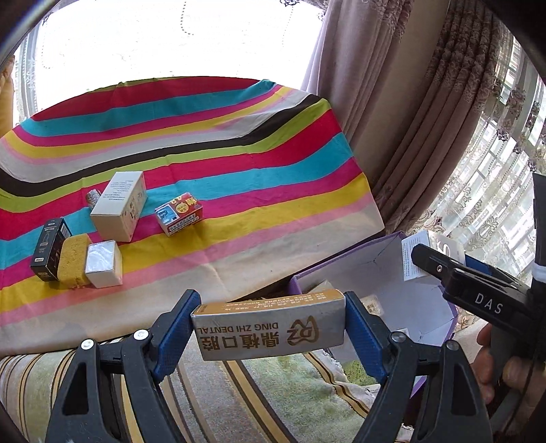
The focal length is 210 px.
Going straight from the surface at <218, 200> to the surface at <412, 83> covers 91.1 cm.
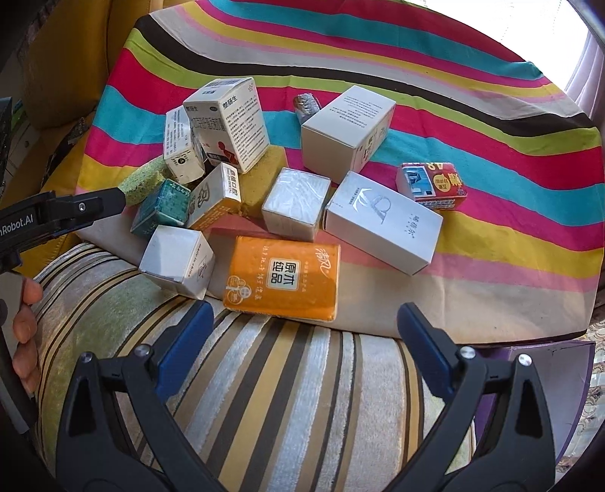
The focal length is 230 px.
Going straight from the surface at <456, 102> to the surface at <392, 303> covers 36.9 cm.
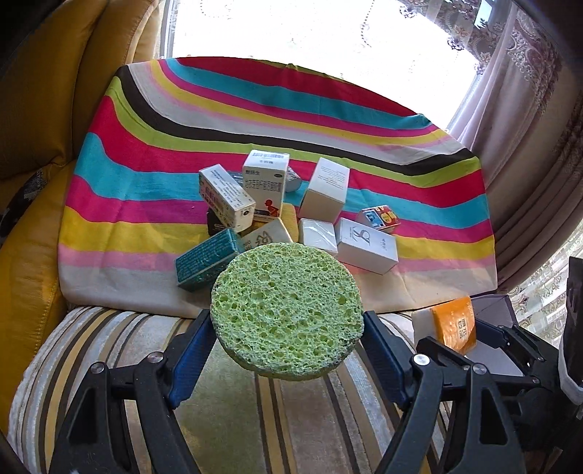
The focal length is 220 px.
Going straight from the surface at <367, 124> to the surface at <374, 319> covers 66.9 cm.
